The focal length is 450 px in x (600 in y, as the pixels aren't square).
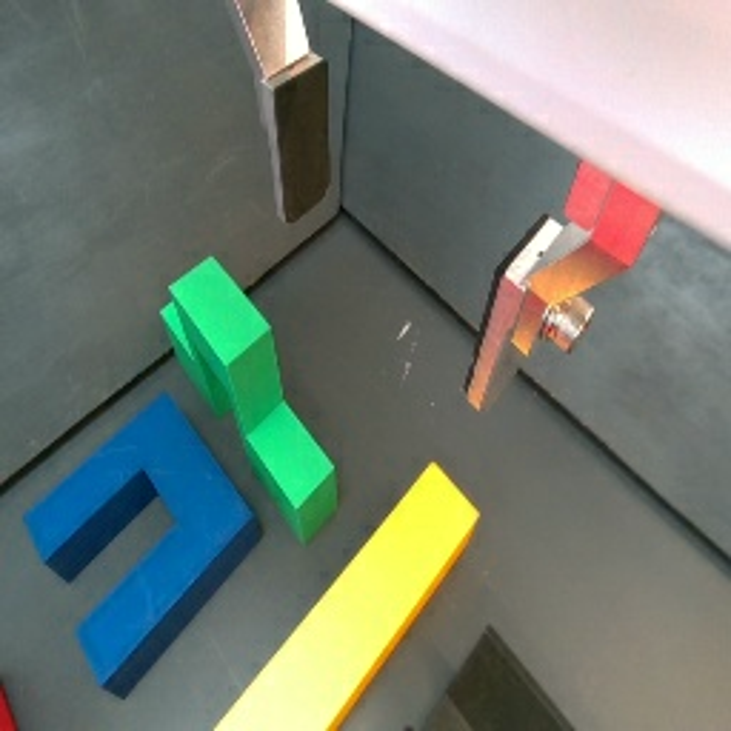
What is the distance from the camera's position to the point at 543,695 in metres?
0.22

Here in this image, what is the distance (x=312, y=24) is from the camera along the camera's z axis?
41.0cm

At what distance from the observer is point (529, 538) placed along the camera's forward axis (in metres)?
0.30

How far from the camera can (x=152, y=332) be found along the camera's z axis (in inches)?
13.81

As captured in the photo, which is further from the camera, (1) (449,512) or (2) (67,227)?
(2) (67,227)

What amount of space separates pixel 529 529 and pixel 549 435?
62mm

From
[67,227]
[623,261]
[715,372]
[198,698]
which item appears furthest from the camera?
[67,227]

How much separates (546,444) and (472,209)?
0.503 ft

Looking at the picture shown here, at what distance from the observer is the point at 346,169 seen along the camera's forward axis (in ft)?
1.43

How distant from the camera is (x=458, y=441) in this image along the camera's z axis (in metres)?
0.33

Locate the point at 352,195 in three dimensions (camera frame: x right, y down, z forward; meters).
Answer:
(-0.004, -0.126, 0.432)

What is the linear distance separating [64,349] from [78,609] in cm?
13.6

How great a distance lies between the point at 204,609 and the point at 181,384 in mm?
136

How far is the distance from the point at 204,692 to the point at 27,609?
12.1 cm

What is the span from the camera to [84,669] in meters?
0.26

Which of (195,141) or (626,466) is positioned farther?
(195,141)

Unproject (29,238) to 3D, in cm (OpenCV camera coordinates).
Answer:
(-22.5, -6.7, 30.5)

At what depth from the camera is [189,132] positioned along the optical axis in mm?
359

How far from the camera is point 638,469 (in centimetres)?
30.9

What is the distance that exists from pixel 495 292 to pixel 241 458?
243 mm

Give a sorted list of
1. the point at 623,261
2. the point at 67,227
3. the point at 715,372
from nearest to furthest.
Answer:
the point at 623,261 < the point at 715,372 < the point at 67,227

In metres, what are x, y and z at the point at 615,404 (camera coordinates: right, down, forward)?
(0.184, 0.019, 0.317)

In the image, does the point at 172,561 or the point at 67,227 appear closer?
the point at 172,561
